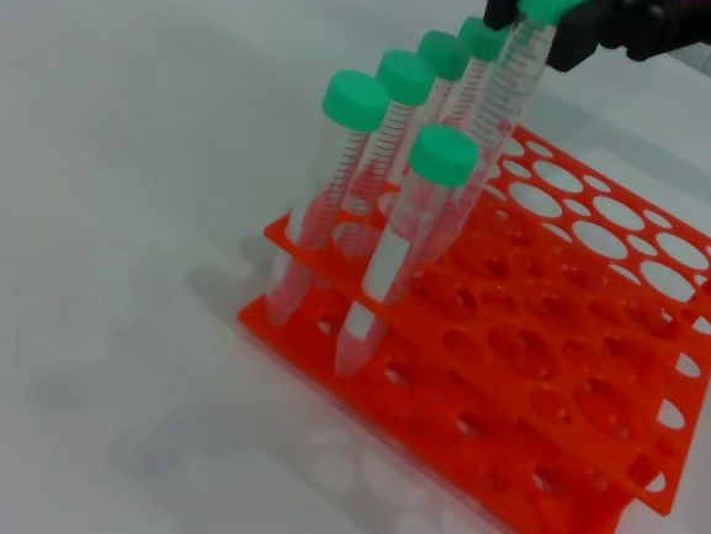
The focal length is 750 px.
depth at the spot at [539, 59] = 28 centimeters
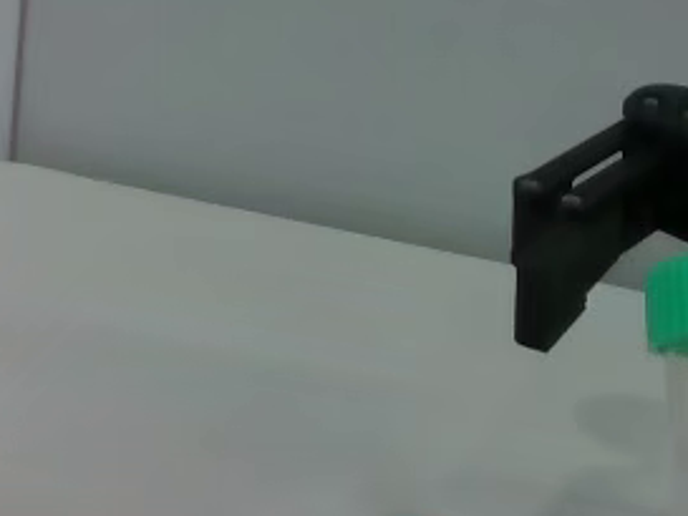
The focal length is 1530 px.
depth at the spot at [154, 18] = 83 centimeters
